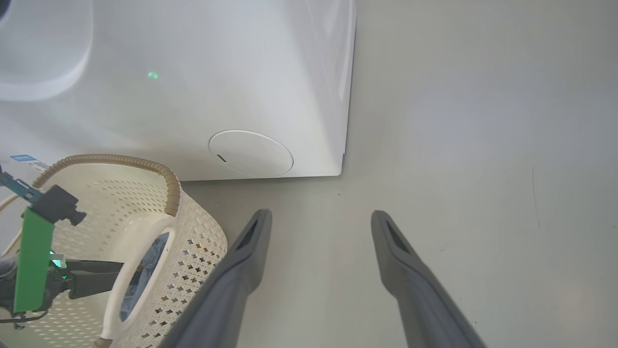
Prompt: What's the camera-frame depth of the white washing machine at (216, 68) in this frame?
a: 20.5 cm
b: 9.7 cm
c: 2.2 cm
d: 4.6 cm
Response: a: 20.5 cm

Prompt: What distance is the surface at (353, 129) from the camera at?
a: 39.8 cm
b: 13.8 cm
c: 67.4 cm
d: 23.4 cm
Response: a: 39.8 cm

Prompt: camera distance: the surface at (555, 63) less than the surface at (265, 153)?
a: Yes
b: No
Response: b: No

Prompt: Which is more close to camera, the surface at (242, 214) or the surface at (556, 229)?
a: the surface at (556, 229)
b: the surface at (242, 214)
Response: a: the surface at (556, 229)

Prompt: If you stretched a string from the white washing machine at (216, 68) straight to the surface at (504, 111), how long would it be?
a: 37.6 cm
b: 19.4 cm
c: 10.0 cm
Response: a: 37.6 cm

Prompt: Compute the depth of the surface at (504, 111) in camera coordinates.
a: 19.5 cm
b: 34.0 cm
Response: b: 34.0 cm

